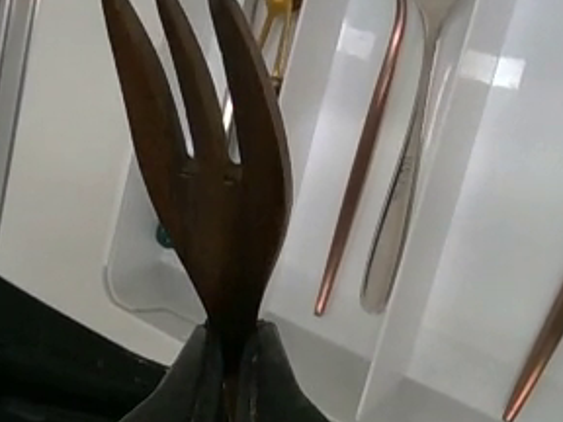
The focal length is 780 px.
### Let me know the depth of point (272, 178). (in centimetres) Reply in plain English.
I'd say 12.8 cm.

### Identify whichever of point (247, 325) and point (216, 407) lies farther from the camera. Reply in plain English.
Point (247, 325) is further.

### In this image, is point (511, 174) over 60 cm away from the camera? Return a boolean.
false

### Looking at this photo, is point (548, 131) or point (282, 397) farther from where the picture was taken? Reply in plain English.
It's point (548, 131).

